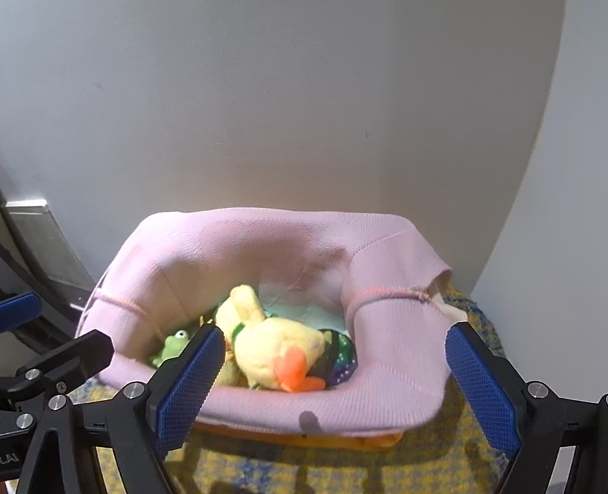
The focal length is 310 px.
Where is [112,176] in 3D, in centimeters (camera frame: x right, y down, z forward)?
(-31.9, -11.1, 42.5)

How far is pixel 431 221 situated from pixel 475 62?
214 millimetres

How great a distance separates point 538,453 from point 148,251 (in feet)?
1.05

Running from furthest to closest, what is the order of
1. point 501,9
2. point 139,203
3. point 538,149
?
1. point 139,203
2. point 538,149
3. point 501,9

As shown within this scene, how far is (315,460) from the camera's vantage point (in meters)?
0.25

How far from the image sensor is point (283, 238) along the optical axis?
0.29 meters

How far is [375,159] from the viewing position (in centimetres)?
33.7

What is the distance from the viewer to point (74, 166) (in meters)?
0.43

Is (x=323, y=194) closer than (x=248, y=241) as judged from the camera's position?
No

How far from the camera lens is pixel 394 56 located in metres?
0.25

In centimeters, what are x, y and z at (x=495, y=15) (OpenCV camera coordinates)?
(17.9, -22.5, 18.9)

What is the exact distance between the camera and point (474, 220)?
36.6 cm

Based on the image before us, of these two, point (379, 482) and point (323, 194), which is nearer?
point (379, 482)

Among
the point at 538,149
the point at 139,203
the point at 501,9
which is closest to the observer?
the point at 501,9

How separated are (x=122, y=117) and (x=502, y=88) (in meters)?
0.47

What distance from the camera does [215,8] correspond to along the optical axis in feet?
0.79

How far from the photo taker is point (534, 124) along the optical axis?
0.835 ft

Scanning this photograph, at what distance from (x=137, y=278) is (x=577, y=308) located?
0.41m

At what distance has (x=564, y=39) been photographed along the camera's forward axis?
0.17m

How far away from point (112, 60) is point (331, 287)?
398 millimetres

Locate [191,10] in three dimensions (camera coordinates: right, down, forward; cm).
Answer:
(-12.9, -24.9, 24.2)

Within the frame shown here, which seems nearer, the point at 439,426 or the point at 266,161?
the point at 439,426

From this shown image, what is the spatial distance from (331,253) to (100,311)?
22.3cm
